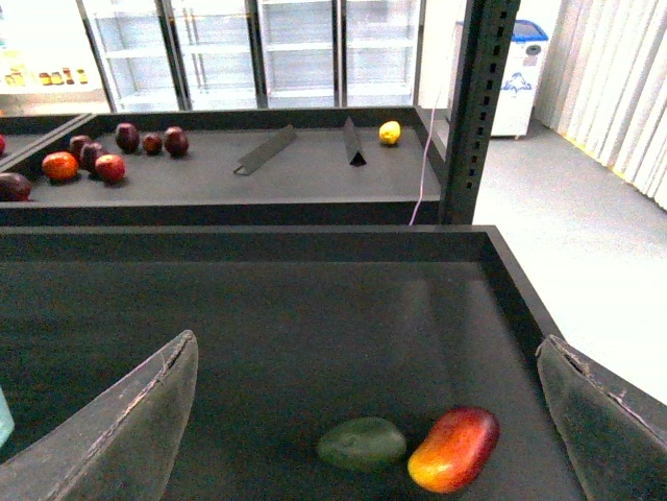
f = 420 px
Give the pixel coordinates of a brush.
no brush in this image
Find the dark green oval fruit and give the pixel.
(362, 445)
For the surface at (460, 243) and the surface at (428, 453), how much farther from the camera is the first? [centimeters] Don't use digits.
thirty-five centimetres
